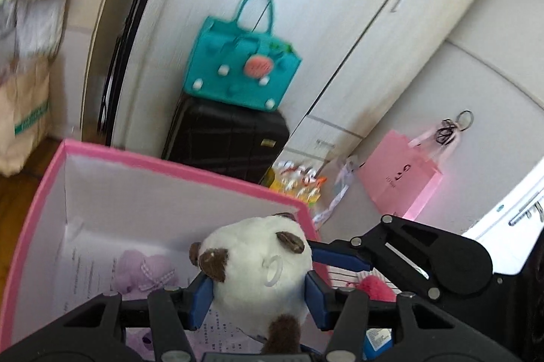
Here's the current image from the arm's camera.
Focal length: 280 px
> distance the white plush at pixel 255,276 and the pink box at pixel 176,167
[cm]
About 10.6 cm
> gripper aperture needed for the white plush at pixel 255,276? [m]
About 0.056 m
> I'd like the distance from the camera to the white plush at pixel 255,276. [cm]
About 13.4 cm
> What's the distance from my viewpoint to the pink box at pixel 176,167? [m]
About 0.197 m
